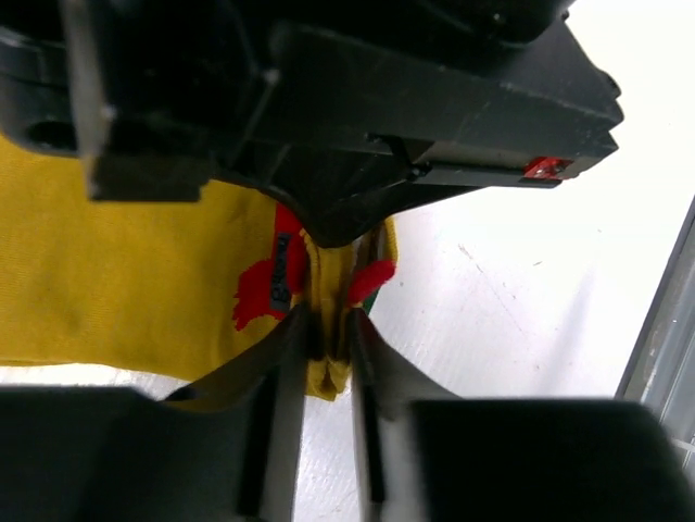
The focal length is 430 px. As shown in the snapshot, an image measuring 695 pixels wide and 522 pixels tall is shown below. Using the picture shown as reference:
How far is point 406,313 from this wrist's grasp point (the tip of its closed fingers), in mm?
48

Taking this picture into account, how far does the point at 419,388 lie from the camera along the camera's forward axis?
0.078 meters

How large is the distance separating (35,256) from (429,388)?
13.2 cm

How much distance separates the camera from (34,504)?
0.095 ft

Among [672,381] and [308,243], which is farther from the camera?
[672,381]

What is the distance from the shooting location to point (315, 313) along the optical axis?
150 mm

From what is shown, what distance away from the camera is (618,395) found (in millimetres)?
222

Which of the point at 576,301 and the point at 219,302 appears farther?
the point at 576,301

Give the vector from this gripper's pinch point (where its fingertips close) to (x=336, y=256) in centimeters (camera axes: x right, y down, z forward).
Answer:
(0.2, -2.0, 0.4)

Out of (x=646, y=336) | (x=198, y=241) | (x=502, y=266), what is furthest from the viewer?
(x=646, y=336)

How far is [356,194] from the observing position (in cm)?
11.0

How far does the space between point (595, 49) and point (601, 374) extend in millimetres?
160

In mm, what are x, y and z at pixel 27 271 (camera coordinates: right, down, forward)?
(-103, 2, 136)

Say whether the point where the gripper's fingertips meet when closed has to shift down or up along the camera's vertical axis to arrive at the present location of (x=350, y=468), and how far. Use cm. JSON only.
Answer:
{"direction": "down", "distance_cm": 7.1}

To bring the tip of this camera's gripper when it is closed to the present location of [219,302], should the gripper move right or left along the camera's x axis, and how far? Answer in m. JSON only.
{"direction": "left", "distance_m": 0.039}

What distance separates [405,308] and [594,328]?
4.16 inches

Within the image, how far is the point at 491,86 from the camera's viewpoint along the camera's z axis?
51 mm

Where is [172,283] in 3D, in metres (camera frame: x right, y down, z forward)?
(-0.060, 0.007, 0.146)

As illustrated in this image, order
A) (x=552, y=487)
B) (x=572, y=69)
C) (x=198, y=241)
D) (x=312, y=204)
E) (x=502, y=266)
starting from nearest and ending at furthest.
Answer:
(x=552, y=487) → (x=572, y=69) → (x=312, y=204) → (x=198, y=241) → (x=502, y=266)

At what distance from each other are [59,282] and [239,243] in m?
0.059

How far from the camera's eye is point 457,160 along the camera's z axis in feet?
0.236

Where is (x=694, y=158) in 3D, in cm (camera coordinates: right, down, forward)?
(18.4, -5.6, 22.2)

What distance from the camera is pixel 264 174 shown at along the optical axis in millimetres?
80

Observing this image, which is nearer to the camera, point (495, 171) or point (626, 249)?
point (495, 171)

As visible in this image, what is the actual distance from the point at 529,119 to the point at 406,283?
0.414 ft

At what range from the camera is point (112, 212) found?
139 mm

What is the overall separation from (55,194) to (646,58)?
0.266m
